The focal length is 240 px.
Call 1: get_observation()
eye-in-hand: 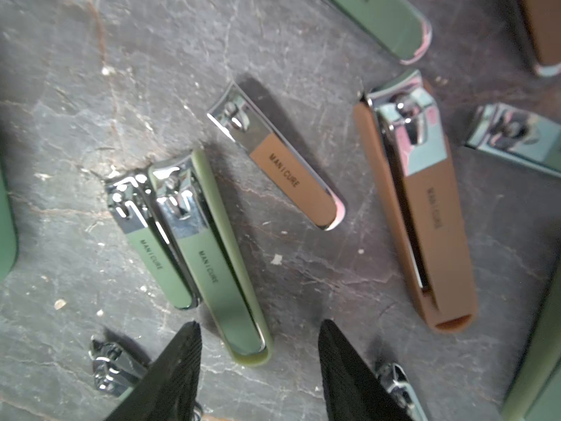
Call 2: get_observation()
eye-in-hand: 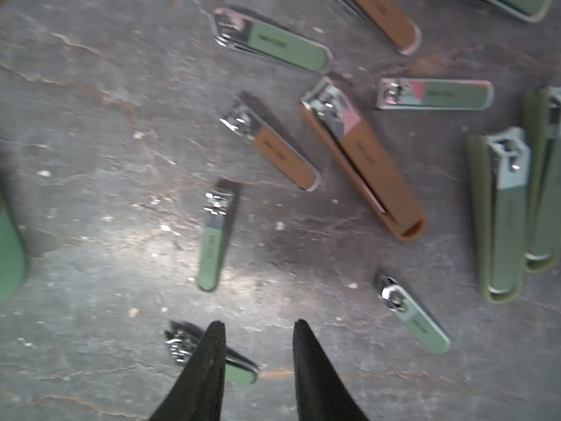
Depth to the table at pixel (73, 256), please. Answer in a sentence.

In camera coordinates, the table at pixel (73, 256) has a depth of 13.1 cm.

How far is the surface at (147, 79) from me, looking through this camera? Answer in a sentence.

Looking through the camera, the surface at (147, 79) is about 11.7 cm away.

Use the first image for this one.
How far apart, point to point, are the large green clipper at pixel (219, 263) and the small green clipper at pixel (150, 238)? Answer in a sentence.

The actual distance between the large green clipper at pixel (219, 263) and the small green clipper at pixel (150, 238) is close to 2.8 cm.

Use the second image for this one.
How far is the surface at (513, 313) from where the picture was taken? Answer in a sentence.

Relative to the camera, the surface at (513, 313) sits at a depth of 15.2 cm.

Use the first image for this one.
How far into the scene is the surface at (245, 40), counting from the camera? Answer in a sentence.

The estimated depth of the surface at (245, 40) from the camera is 7.8 cm.

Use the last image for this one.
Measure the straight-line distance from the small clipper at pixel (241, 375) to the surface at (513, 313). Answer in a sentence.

From the small clipper at pixel (241, 375) to the surface at (513, 313) it is 16.3 cm.

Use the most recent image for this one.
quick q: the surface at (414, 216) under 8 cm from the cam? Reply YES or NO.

NO

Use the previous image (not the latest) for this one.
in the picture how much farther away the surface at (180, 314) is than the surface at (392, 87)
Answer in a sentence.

The depth gap between the surface at (392, 87) and the farther surface at (180, 314) is 3.2 cm.

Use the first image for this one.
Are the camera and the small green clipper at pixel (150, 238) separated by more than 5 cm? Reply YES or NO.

YES

